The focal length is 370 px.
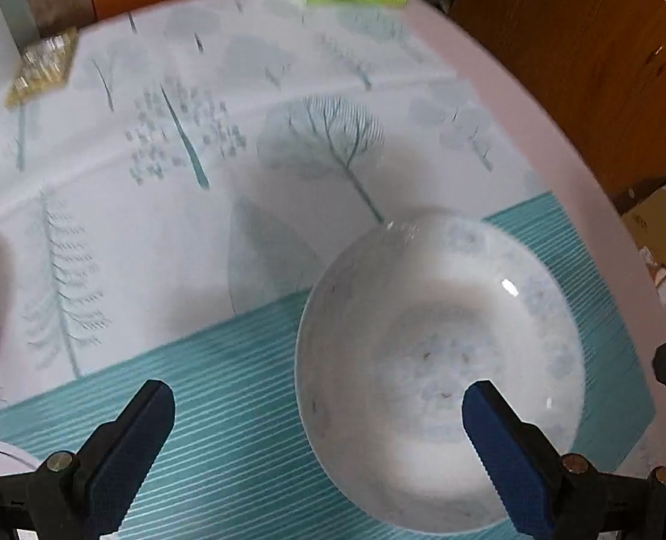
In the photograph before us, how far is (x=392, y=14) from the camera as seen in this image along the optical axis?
0.353 m

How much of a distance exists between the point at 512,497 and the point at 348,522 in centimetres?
11.0

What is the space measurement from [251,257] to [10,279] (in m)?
0.159

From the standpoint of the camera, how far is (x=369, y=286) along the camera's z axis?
7.35 inches

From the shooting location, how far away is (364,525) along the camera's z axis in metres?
0.149

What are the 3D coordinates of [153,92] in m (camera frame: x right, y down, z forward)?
(-0.139, -0.142, 0.244)

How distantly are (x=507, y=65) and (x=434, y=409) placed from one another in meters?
1.830

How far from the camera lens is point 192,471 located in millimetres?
148

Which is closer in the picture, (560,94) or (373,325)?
(373,325)

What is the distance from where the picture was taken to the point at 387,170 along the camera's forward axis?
24.0 centimetres

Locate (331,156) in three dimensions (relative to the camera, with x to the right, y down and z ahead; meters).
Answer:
(0.000, -0.075, 0.238)

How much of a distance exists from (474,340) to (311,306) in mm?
97

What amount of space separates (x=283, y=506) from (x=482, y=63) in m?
0.428

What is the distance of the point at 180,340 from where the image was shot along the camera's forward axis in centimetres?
17.4

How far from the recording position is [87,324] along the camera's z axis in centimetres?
16.6

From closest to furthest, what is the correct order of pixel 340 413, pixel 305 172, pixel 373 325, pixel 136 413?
pixel 136 413
pixel 340 413
pixel 373 325
pixel 305 172

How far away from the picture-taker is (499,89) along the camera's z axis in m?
0.318

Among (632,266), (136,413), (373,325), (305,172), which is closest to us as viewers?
(136,413)

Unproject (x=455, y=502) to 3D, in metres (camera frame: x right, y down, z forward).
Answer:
(0.062, 0.113, 0.148)

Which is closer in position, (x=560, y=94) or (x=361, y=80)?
(x=361, y=80)

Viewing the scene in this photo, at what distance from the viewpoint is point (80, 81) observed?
0.799 ft

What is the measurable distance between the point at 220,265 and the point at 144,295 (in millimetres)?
45

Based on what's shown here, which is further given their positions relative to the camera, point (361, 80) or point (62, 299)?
point (361, 80)
